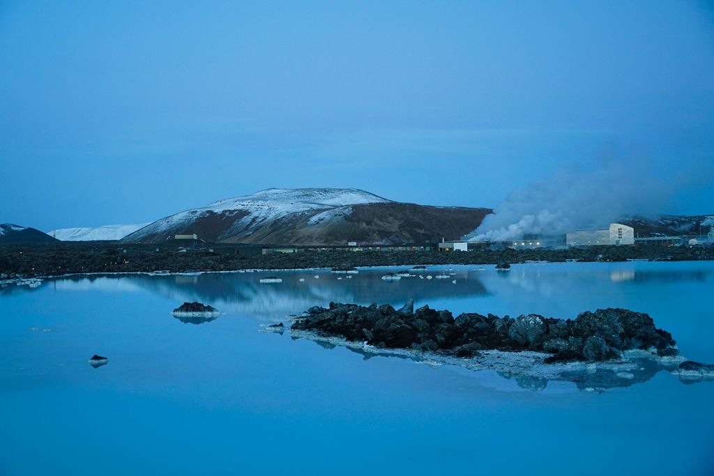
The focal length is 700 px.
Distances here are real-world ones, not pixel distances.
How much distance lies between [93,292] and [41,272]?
13.1 meters

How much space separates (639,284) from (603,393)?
1824cm

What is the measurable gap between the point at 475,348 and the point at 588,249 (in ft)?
168

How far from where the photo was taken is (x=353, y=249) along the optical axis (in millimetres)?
72562

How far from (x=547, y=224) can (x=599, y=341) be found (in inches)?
2227

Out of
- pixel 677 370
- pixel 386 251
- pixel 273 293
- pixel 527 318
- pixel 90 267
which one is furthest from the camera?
pixel 386 251

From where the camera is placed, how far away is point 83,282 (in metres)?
32.0

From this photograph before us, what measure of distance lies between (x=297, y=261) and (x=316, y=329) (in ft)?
116

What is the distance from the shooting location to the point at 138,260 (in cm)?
4806

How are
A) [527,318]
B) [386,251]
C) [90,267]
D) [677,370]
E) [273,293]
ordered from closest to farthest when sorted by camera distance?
[677,370]
[527,318]
[273,293]
[90,267]
[386,251]

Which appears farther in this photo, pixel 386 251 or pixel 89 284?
pixel 386 251

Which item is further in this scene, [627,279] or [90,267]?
[90,267]

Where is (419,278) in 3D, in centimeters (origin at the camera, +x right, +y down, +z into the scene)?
(281, 182, 3130)

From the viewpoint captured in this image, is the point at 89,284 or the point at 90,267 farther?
the point at 90,267

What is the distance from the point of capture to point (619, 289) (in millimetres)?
23188

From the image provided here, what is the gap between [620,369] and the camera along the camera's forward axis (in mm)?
9750

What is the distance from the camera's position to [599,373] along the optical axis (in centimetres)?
955

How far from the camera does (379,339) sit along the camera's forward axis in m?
12.2

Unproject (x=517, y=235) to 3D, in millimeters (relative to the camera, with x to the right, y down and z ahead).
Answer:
(15175, -263, 65688)

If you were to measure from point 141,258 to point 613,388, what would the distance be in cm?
4559

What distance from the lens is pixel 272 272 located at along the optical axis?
128ft

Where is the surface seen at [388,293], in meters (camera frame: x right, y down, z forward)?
(1.04, 1.84, 22.91)

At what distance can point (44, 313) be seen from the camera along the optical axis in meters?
18.7
